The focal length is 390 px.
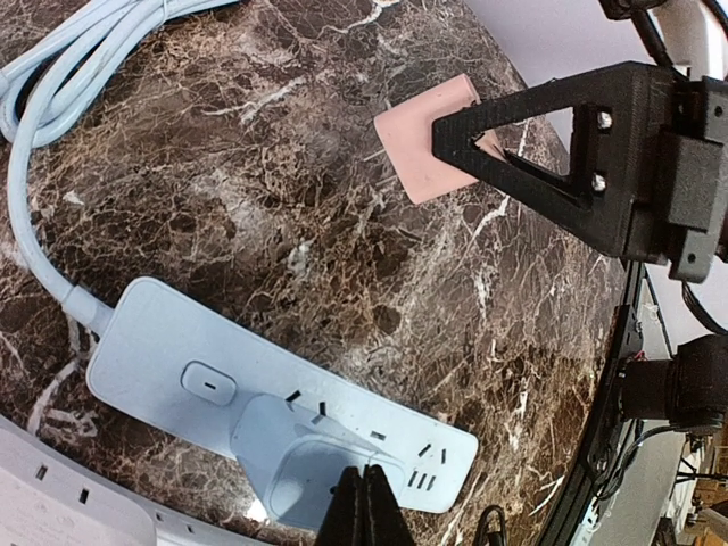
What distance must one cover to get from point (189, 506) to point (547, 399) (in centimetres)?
25.9

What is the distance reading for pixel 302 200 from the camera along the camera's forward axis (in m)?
0.179

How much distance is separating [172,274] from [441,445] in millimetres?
141

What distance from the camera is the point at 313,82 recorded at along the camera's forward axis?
0.192 meters

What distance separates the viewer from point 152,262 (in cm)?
13.9

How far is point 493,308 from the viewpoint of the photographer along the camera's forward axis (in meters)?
0.242

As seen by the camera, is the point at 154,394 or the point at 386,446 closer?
the point at 154,394

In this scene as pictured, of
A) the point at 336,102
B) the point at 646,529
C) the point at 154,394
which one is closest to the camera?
the point at 154,394

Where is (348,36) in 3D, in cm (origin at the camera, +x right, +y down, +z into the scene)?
(-0.3, -14.7, 21.1)

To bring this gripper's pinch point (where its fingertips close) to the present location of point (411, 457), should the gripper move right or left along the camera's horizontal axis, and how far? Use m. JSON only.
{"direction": "right", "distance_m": 0.023}

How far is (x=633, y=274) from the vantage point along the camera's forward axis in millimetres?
415

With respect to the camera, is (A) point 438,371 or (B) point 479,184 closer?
(A) point 438,371

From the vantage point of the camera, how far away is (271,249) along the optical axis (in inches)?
6.61

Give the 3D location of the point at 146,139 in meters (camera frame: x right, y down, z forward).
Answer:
(-0.088, -0.057, 0.142)

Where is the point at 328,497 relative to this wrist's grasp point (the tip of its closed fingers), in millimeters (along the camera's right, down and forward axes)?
(-9, 3, -4)

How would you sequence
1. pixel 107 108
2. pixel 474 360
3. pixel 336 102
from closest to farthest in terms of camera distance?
pixel 107 108 < pixel 336 102 < pixel 474 360

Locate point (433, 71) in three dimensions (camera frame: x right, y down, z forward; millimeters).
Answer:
(57, -144, 248)

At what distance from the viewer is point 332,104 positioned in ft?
0.646

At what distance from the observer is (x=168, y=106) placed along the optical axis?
5.86 inches

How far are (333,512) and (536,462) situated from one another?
0.830 ft

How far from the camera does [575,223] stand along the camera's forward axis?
0.383 ft

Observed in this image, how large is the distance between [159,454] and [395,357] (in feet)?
0.397

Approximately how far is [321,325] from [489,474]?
0.518 ft

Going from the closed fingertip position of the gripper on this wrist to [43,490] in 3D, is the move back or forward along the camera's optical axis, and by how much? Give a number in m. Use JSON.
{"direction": "back", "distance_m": 0.030}

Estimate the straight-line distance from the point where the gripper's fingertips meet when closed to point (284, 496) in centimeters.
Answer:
2.1

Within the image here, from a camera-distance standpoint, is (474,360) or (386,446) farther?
(474,360)

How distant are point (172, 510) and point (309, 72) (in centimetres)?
21.9
